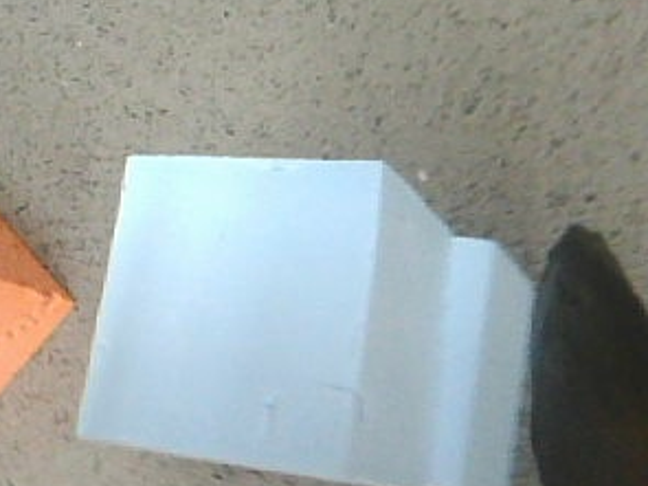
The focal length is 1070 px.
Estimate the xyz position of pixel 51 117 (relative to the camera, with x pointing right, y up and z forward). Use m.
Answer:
(-0.100, 0.046, 0.387)

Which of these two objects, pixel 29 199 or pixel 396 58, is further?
pixel 29 199

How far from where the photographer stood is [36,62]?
395mm

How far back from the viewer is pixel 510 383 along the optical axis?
0.296 metres

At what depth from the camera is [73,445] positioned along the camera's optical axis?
13.85 inches

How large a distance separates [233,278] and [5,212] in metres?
0.194

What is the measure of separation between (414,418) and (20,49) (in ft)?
0.773

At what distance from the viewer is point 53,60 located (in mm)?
393

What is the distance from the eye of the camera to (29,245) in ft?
1.233

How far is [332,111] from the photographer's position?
350 millimetres

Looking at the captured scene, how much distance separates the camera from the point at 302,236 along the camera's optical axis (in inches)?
8.41

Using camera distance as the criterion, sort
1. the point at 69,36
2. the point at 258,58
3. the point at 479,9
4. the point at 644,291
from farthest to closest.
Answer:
the point at 69,36, the point at 258,58, the point at 479,9, the point at 644,291

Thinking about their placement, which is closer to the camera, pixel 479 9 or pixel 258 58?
pixel 479 9

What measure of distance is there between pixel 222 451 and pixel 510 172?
15.0cm

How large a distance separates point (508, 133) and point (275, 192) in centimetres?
13.1

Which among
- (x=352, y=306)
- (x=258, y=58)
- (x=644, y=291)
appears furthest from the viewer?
(x=258, y=58)

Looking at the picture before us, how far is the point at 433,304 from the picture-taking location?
9.91 inches

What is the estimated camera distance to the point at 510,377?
0.295 meters

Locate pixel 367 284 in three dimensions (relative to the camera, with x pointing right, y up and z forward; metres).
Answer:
(0.008, -0.008, 0.208)

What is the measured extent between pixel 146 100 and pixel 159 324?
0.172 metres

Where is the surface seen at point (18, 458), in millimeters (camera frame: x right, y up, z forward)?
(-100, -70, 357)

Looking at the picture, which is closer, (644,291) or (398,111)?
(644,291)

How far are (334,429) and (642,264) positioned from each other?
0.138 meters
